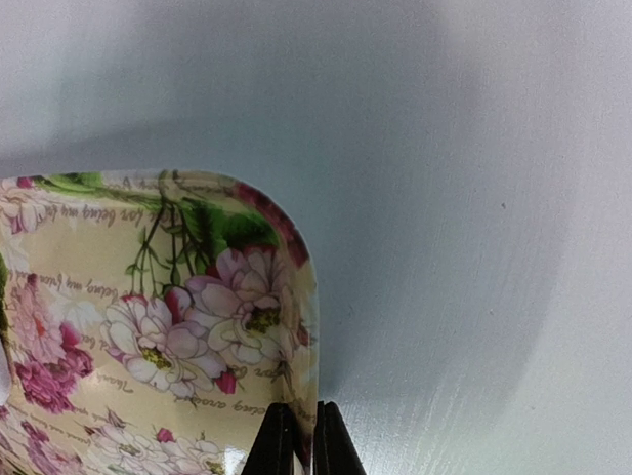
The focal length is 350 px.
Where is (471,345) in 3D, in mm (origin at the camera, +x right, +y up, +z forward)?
(44, -30, 89)

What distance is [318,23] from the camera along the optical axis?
0.072 metres

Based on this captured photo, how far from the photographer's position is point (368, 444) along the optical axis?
7.1 centimetres

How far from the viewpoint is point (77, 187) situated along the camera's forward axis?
0.256 ft

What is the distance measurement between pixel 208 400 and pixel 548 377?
106mm

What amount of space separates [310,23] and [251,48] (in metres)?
0.015

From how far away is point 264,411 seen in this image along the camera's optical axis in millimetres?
94

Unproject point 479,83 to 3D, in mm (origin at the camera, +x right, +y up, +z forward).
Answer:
(39, 36, 72)

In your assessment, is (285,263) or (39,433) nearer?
(285,263)

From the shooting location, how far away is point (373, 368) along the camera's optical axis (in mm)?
94

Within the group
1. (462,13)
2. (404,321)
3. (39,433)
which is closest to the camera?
(462,13)

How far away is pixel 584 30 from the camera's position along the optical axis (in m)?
0.064

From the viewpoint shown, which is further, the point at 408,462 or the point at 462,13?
the point at 408,462

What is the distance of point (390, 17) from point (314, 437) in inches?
3.97

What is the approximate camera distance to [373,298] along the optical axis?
0.289ft

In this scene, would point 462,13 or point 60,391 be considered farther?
point 60,391

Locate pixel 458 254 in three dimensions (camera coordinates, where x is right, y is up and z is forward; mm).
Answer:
(35, -4, 83)

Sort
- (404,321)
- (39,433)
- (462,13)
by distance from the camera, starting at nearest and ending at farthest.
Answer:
(462,13) → (404,321) → (39,433)

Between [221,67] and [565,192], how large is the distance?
0.093 meters

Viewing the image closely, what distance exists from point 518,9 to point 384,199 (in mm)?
61

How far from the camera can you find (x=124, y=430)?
10.1 cm

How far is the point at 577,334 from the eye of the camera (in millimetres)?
86

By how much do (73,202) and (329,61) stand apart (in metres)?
0.076
